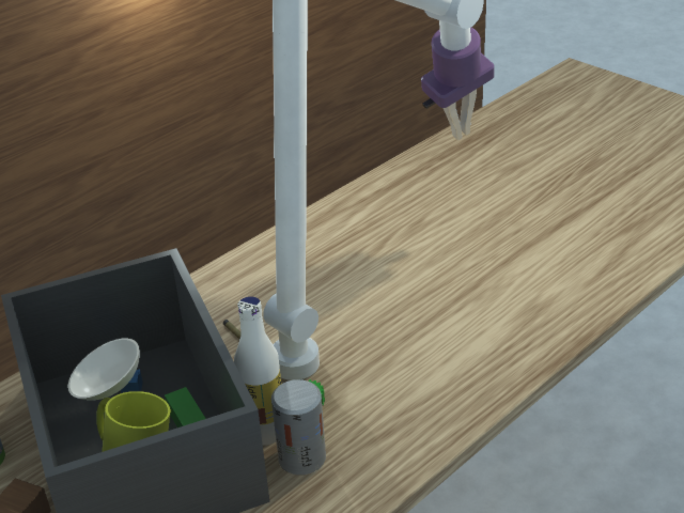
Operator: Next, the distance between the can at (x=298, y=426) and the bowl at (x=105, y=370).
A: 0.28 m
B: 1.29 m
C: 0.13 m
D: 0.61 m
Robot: A: 0.28 m
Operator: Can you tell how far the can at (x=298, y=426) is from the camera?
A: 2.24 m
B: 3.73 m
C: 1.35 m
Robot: C: 1.35 m
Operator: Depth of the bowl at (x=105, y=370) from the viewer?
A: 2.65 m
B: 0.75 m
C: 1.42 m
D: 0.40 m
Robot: C: 1.42 m
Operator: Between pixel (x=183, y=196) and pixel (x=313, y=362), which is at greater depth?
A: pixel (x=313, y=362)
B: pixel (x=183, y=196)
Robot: B: pixel (x=183, y=196)
